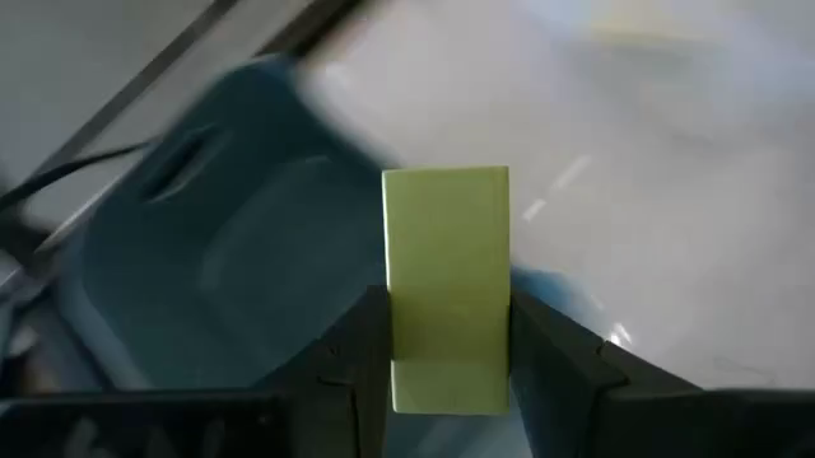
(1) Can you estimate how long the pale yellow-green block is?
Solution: Roughly 6.2 cm at its longest.
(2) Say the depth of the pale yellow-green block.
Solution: About 10.4 cm from the camera.
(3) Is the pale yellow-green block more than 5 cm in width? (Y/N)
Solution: N
